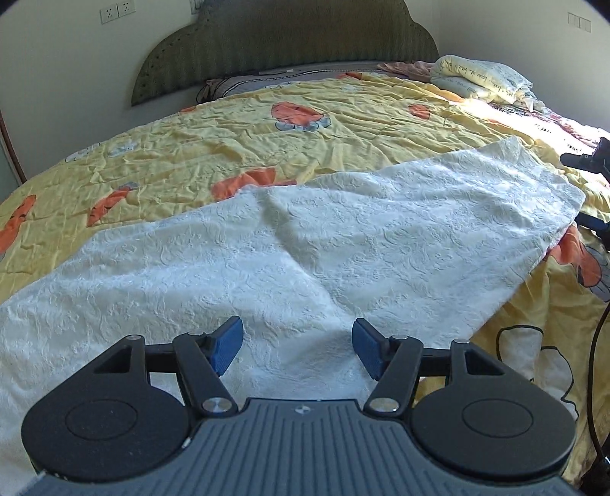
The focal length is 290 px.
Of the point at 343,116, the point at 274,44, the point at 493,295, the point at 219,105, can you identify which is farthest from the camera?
the point at 274,44

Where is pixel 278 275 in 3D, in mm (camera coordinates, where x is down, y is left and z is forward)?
(13, 15, 186)

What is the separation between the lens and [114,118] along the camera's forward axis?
3.494 ft

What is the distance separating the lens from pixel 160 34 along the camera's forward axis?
91.5 centimetres

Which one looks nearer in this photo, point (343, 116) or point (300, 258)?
point (300, 258)

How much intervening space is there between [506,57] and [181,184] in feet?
7.136

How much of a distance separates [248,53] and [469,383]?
156.6 centimetres

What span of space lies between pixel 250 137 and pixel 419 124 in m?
0.291

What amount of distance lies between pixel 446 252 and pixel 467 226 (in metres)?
0.040

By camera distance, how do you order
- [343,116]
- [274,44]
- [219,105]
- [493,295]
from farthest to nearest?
[274,44], [219,105], [343,116], [493,295]

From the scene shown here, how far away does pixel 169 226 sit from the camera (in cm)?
22.2

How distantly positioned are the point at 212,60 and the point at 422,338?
4.865ft

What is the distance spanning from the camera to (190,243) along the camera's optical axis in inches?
8.43

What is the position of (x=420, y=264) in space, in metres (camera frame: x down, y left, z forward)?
(0.006, -0.085, 0.191)

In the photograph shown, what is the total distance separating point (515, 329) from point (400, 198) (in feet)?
0.503

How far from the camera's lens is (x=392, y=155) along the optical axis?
0.343 metres

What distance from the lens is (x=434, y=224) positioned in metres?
0.216

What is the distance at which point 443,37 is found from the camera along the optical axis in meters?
1.543

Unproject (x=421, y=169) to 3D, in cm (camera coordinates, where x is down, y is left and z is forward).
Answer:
(-9.7, -13.4, 28.9)

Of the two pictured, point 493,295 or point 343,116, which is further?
point 343,116

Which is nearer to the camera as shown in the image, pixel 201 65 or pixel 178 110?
pixel 201 65

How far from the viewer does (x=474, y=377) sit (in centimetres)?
6.6

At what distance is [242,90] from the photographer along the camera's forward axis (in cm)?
91.2
